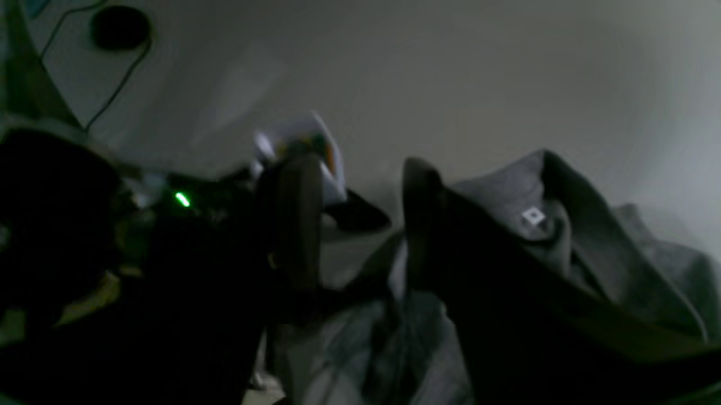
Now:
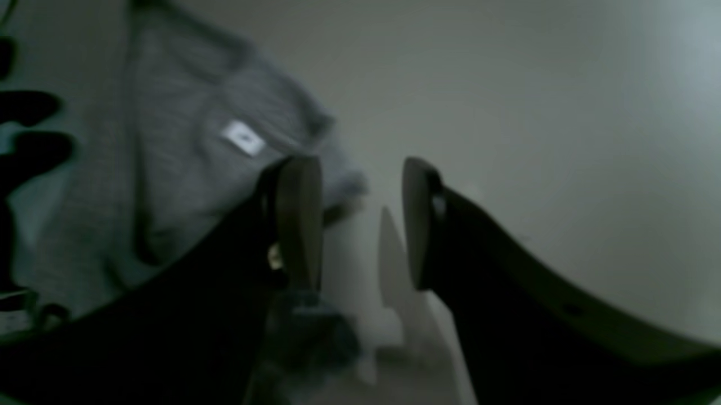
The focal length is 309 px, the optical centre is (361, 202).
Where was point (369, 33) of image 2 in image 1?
[576, 116]
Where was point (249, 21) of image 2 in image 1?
[481, 87]
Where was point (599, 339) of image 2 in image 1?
on the gripper
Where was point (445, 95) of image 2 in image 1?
[632, 161]
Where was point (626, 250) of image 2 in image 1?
out of view
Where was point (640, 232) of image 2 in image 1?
out of view
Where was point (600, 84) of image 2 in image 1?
out of view
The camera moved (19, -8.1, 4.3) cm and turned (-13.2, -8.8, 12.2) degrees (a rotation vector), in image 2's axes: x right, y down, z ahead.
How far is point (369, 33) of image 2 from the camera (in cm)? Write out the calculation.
In image 1: (576, 116)
Lens distortion: small
Corrected for the turn = (576, 116) rotated by (13.2, 8.8, -12.2) degrees = (652, -51)
Shift in x = 652 - 369 = 283 px
Pixels from centre = 652 - 361 = 291 px
Depth = (focal length · move right - pixels from centre · move ahead) / shift = (309 · 19 - 291 · 4.3) / 283 = (5871 - 1251.3) / 283 = 4619.7 / 283 = 16.3 cm
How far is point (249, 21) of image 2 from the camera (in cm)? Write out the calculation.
In image 1: (481, 87)
Lens distortion: small
Corrected for the turn = (481, 87) rotated by (13.2, 8.8, -12.2) degrees = (519, -52)
Shift in x = 519 - 249 = 270 px
Pixels from centre = 519 - 361 = 158 px
Depth = (focal length · move right - pixels from centre · move ahead) / shift = (309 · 19 - 158 · 4.3) / 270 = (5871 - 679.4) / 270 = 5191.6 / 270 = 19.2 cm
